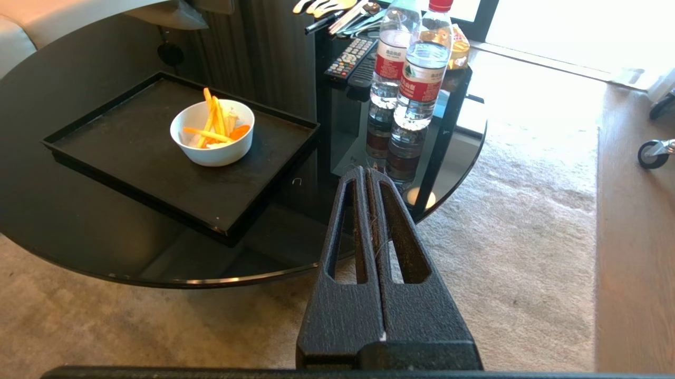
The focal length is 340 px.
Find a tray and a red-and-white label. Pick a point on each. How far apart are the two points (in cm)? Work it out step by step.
Tray: pixel (116, 145), depth ≈ 52.7 cm
Red-and-white label: pixel (420, 79), depth ≈ 50.8 cm
Offset in the image plane ≈ 48.1 cm
Depth offset = 52.7 - 50.8 = 1.9 cm
Total distance = sqrt(offset in the image plane^2 + depth offset^2) = sqrt(48.1^2 + 1.9^2) = 48.1 cm
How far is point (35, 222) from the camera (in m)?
0.438
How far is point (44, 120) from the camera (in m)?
0.573
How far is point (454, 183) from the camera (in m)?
0.506
